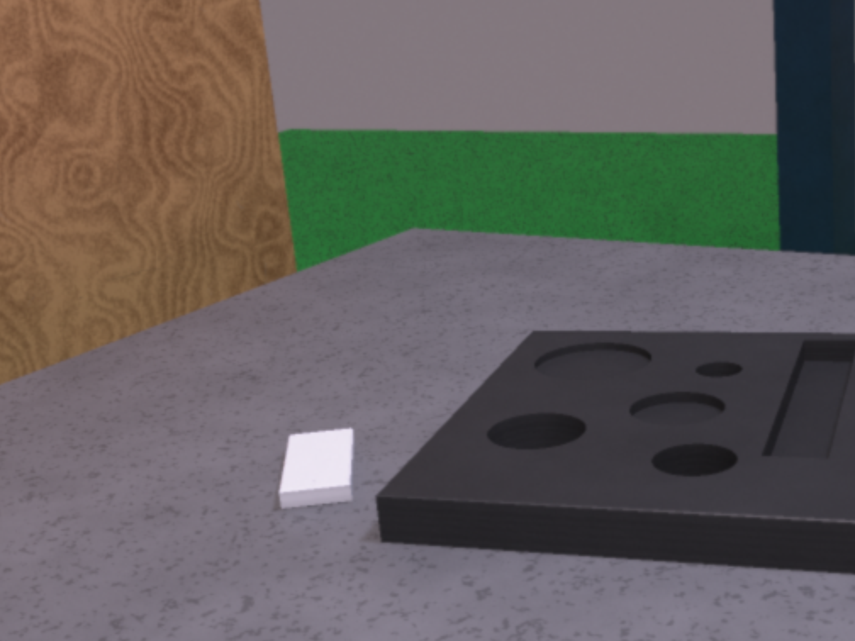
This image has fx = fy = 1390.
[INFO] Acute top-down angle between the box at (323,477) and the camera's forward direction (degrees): 0 degrees
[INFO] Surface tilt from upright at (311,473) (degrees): 90 degrees
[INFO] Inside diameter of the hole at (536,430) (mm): 39 mm
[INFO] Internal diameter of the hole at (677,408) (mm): 37 mm
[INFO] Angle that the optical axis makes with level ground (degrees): 16 degrees
